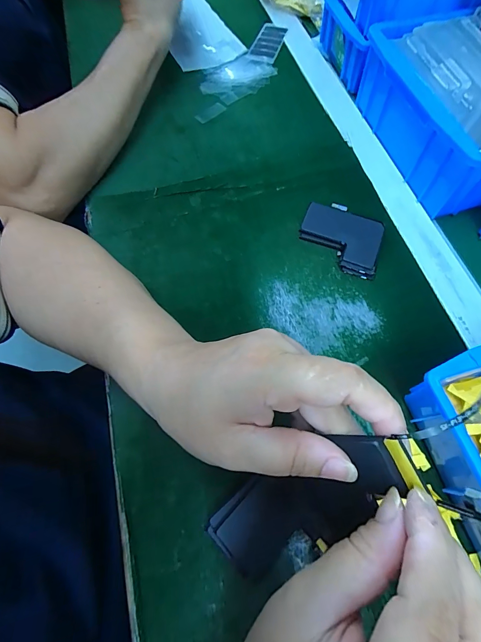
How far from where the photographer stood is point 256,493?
22.7 cm

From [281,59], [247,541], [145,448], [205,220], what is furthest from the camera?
[281,59]

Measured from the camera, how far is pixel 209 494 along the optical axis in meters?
0.239

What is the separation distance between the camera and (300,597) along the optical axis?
12.7 centimetres

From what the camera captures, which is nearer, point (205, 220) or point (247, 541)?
point (247, 541)

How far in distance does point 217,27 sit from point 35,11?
0.241m

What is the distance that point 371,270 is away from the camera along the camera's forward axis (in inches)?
11.48

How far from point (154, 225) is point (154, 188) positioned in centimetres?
4.8

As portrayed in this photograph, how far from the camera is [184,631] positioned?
0.702ft

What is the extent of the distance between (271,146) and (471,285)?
0.847ft

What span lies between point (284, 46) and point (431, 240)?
364 mm

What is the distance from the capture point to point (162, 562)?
0.227 metres

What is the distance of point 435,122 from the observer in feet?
0.864

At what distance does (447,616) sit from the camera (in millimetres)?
99

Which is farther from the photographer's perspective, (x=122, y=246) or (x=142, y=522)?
(x=122, y=246)

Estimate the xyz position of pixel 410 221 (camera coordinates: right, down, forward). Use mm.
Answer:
(173, -101, 318)

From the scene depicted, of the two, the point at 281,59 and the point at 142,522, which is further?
the point at 281,59

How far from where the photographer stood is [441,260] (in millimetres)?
300

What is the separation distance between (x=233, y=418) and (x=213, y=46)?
534 mm

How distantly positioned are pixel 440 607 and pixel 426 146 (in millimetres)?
335

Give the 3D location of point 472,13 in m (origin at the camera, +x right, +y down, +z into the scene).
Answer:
(0.245, -0.325, 0.314)

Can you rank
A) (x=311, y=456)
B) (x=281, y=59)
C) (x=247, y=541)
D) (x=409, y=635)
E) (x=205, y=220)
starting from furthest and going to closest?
(x=281, y=59)
(x=205, y=220)
(x=247, y=541)
(x=311, y=456)
(x=409, y=635)

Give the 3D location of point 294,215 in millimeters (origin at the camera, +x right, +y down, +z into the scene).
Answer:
(55, -108, 322)
